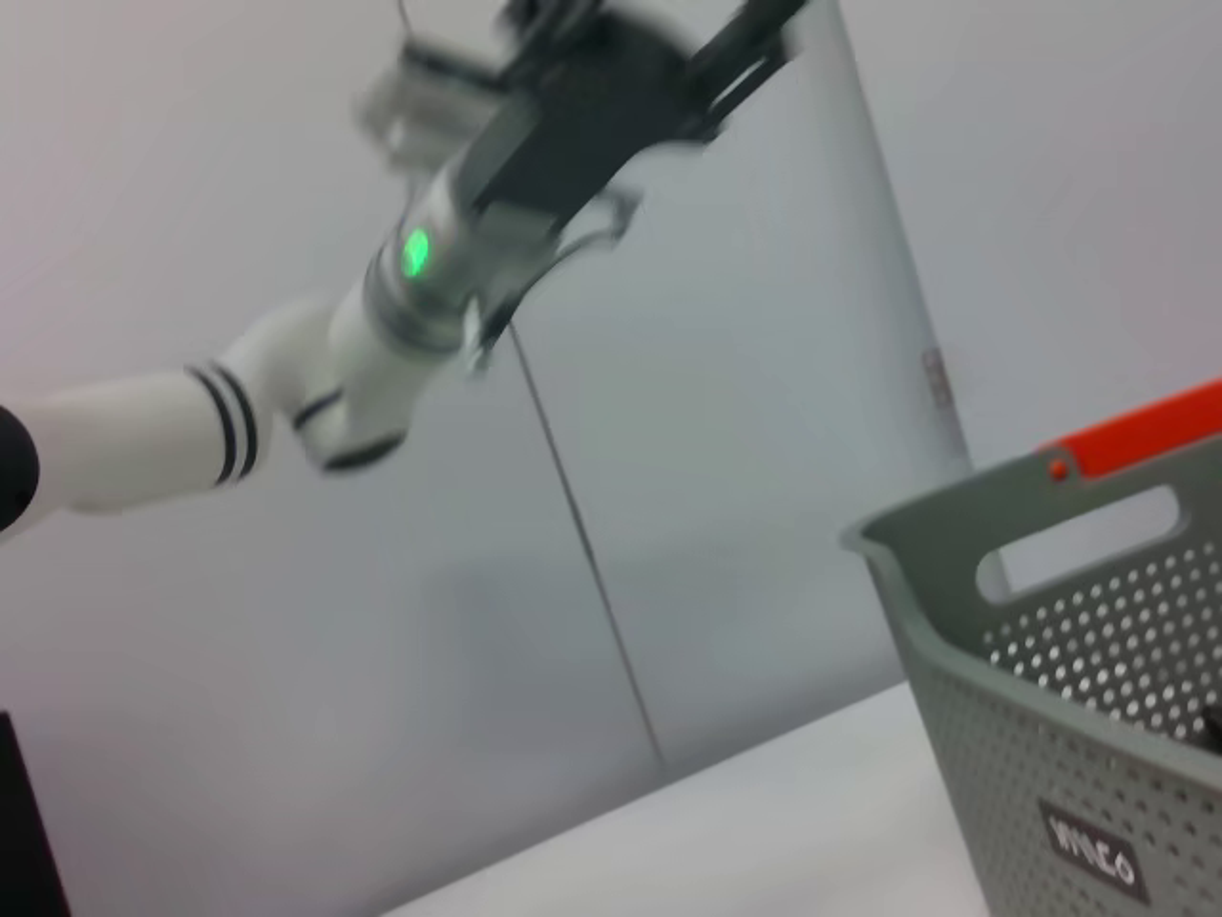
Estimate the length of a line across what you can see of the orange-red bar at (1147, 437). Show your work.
True span ≈ 2.5 cm
Edges: (1137, 410), (1155, 456)
Apparent span = sqrt((1155 - 1137)^2 + (456 - 410)^2) = 49 px
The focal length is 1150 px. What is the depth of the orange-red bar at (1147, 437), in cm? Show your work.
Distance from the camera = focal length * true span / apparent span = 1150 * 2.5 / 49 = 58.7 cm
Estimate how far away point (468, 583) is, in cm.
81.9
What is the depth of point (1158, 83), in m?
0.738
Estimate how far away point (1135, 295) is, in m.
0.785
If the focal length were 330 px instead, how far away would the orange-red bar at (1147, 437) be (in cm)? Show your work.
Distance from the camera = focal length * true span / apparent span = 330 * 2.5 / 49 = 16.8 cm
